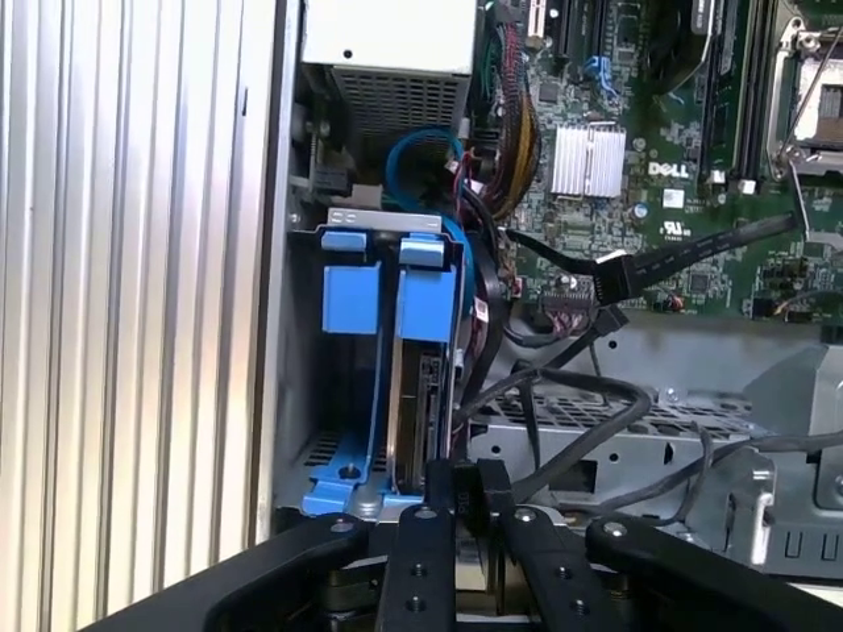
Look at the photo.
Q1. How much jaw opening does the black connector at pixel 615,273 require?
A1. Around 1.4 centimeters, I'd say.

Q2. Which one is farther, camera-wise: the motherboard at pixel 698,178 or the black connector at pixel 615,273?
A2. I'd go with the motherboard.

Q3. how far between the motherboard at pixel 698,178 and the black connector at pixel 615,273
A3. Looks like 22.2 centimeters.

